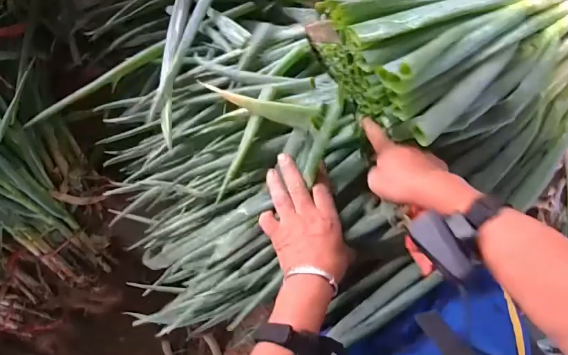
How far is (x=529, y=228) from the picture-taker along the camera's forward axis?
317 mm

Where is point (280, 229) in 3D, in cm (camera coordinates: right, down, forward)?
(-0.5, 6.1, 50.2)

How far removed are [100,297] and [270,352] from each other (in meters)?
0.667

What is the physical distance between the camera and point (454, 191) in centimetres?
39.5

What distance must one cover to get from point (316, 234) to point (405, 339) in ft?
0.843

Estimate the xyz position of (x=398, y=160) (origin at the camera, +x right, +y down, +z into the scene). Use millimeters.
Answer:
(126, -18, 459)

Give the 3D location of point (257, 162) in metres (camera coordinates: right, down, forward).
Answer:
(-0.035, -0.020, 0.561)

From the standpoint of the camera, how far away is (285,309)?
17.01 inches

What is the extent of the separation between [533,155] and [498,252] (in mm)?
286

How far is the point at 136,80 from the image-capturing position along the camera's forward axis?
88.3 centimetres

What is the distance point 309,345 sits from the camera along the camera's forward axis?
0.407 m

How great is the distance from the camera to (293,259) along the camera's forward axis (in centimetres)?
47.8

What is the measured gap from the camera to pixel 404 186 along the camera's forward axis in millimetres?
437

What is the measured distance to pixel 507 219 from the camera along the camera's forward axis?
337mm

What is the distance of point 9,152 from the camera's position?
26.61 inches
